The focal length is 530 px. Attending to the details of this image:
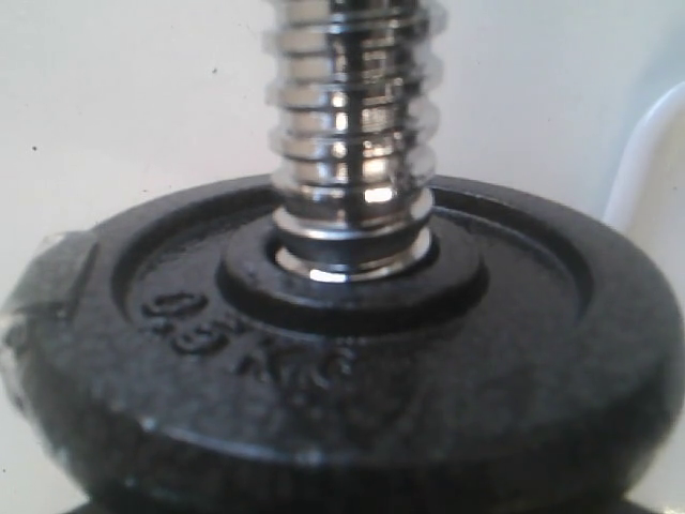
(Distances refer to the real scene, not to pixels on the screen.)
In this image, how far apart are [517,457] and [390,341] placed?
0.023 meters

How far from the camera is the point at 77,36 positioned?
7.00 inches

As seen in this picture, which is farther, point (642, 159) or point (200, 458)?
point (642, 159)

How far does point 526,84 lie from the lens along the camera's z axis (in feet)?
0.516

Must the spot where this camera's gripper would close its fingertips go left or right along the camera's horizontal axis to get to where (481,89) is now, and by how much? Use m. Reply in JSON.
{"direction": "right", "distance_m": 0.041}

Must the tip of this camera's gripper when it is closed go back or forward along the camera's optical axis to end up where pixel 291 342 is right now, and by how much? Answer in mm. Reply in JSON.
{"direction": "back", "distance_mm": 42}

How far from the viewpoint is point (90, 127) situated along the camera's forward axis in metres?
0.180

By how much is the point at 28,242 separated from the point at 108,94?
0.060 m

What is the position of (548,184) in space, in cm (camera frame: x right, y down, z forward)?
(6.2, -1.5, 15.9)

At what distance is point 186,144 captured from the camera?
6.88 inches

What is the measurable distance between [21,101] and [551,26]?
175 mm

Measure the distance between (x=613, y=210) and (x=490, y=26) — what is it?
0.065 metres

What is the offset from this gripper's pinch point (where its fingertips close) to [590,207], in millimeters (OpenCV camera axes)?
(73, -40, 38)

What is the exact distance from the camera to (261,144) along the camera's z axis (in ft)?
0.560

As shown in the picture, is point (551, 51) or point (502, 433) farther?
point (551, 51)

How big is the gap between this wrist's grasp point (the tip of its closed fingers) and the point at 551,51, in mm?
110

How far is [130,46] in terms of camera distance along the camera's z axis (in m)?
0.175

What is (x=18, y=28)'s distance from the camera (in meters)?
0.182

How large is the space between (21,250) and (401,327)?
0.164m

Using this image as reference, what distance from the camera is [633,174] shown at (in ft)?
0.510

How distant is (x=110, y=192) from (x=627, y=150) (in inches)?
6.48

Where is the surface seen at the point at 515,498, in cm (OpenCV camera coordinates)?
(2.0, 3.0, 6.0)

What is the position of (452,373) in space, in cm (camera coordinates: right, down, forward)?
(1.5, 1.9, 7.1)

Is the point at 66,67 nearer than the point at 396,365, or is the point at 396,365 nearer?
the point at 396,365

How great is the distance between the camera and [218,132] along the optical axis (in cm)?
17.3
